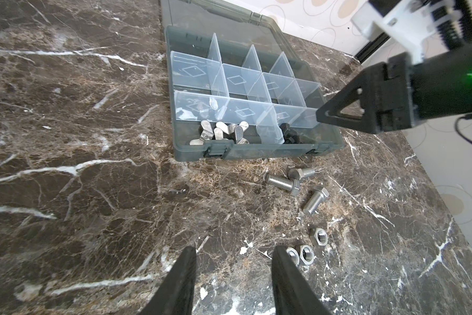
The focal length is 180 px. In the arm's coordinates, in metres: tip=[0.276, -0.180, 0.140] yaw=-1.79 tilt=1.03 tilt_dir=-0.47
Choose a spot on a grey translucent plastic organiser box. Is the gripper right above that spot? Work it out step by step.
Grey translucent plastic organiser box: at (225, 93)
Where the gripper would land: (189, 259)
Gap right in the image ≈ 0.018 m
Gap up in the image ≈ 0.194 m
Image right, in the arm's axes = (cos(yaw), sin(yaw)) = (cos(-1.79), sin(-1.79)) = (-0.217, -0.976)
Image up, in the arm's axes = (-sin(yaw), cos(yaw)) = (0.976, -0.217)
Move = gap right × image right + gap up × image up = 0.018 × (-0.217, -0.976) + 0.194 × (0.976, -0.217) = (0.185, -0.060) m
New position = tip + move = (0.276, -0.180) + (0.185, -0.060) = (0.461, -0.240) m
Distance to move = √(0.185² + (-0.060)²) = 0.194 m
Lined up (within 0.02 m)? 0.194 ≥ 0.02, so no
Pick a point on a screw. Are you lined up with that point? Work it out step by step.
Screw: at (320, 194)
Where the gripper would land: (189, 259)
Gap right in the image ≈ 0.201 m
Gap up in the image ≈ 0.088 m
Image right, in the arm's axes = (cos(yaw), sin(yaw)) = (cos(-1.79), sin(-1.79)) = (-0.217, -0.976)
Image up, in the arm's axes = (-sin(yaw), cos(yaw)) = (0.976, -0.217)
Move = gap right × image right + gap up × image up = 0.201 × (-0.217, -0.976) + 0.088 × (0.976, -0.217) = (0.042, -0.215) m
New position = tip + move = (0.276, -0.180) + (0.042, -0.215) = (0.318, -0.395) m
Distance to move = √(0.042² + (-0.215)²) = 0.219 m
Lined up (within 0.02 m)? 0.219 ≥ 0.02, so no
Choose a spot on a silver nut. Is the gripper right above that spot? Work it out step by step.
Silver nut: at (306, 254)
Where the gripper would land: (189, 259)
Gap right in the image ≈ 0.166 m
Gap up in the image ≈ 0.005 m
Image right, in the arm's axes = (cos(yaw), sin(yaw)) = (cos(-1.79), sin(-1.79)) = (-0.217, -0.976)
Image up, in the arm's axes = (-sin(yaw), cos(yaw)) = (0.976, -0.217)
Move = gap right × image right + gap up × image up = 0.166 × (-0.217, -0.976) + 0.005 × (0.976, -0.217) = (-0.031, -0.163) m
New position = tip + move = (0.276, -0.180) + (-0.031, -0.163) = (0.245, -0.343) m
Distance to move = √((-0.031)² + (-0.163)²) = 0.166 m
Lined up (within 0.02 m)? 0.166 ≥ 0.02, so no
